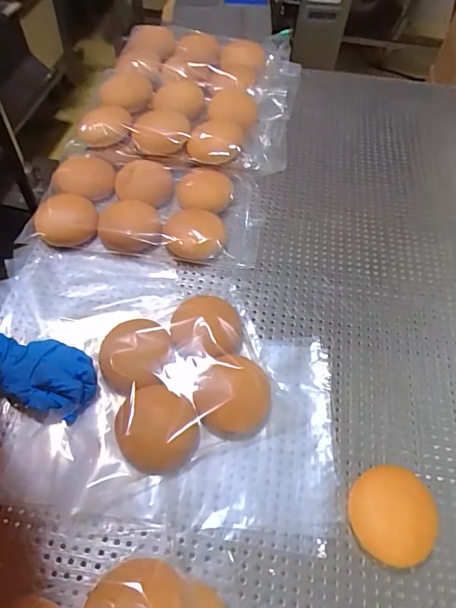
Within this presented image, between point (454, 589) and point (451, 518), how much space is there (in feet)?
0.24

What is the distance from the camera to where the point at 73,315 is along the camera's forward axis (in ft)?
2.09

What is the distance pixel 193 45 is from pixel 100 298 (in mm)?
607

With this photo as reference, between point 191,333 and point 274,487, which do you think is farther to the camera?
point 191,333

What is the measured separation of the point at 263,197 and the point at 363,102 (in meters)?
0.41

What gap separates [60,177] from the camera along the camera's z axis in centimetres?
74.6

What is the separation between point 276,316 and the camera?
2.166 feet

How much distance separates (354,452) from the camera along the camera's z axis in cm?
56.0

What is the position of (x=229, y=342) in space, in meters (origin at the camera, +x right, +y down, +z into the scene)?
(0.001, 0.051, 0.596)

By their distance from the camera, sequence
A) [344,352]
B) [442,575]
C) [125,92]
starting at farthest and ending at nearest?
[125,92]
[344,352]
[442,575]

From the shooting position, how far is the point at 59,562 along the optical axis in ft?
1.55

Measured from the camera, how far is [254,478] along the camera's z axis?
21.05 inches

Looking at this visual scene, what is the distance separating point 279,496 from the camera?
528mm

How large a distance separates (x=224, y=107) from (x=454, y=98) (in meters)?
0.53

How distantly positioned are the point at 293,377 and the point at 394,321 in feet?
0.62

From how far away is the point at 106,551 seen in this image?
48.4 centimetres

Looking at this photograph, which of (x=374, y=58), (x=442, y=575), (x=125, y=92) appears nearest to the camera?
(x=442, y=575)

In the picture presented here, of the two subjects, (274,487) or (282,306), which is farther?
(282,306)

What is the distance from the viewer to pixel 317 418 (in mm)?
581

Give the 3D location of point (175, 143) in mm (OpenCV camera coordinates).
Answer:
(-90, -276, 764)

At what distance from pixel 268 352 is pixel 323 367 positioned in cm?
8.0

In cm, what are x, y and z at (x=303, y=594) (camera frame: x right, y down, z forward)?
(8.1, 31.1, 47.5)

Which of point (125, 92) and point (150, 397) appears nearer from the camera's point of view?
point (150, 397)
